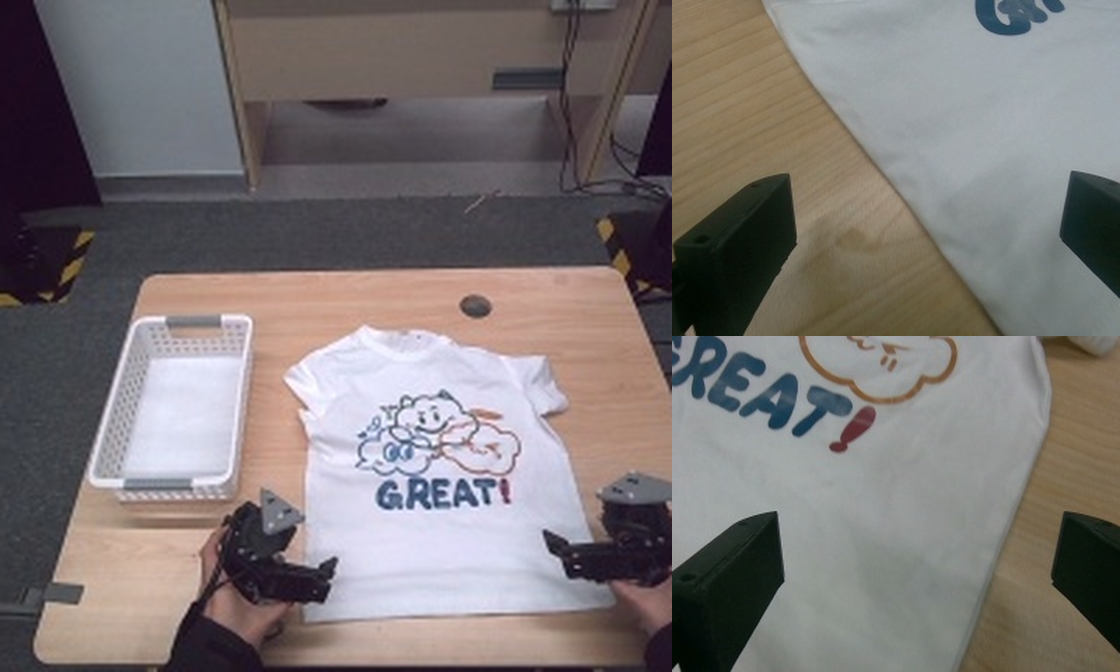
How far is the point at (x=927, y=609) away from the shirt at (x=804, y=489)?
~8.1 cm.
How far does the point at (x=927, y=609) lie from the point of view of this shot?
~12.7 cm.
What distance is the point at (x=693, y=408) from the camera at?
~17.3 cm.
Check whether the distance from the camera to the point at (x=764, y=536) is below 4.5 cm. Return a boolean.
False
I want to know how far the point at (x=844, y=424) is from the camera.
~16.5 cm.
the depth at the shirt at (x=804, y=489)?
~15.1 cm.
